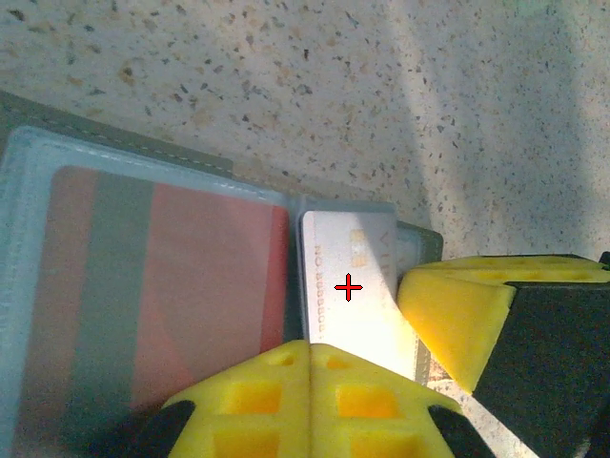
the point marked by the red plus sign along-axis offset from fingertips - 2.8 cm
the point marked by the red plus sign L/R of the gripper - Right
